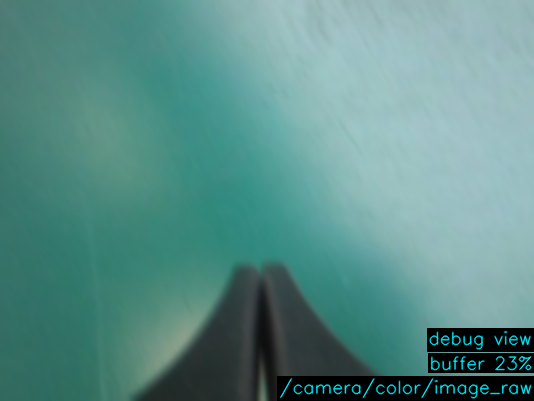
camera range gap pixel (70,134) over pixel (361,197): 5.8 cm
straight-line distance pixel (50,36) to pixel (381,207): 31.5 cm
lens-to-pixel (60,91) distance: 38.2 cm
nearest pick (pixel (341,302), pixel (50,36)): pixel (341,302)
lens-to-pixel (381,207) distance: 31.1 cm
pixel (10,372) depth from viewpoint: 35.5 cm
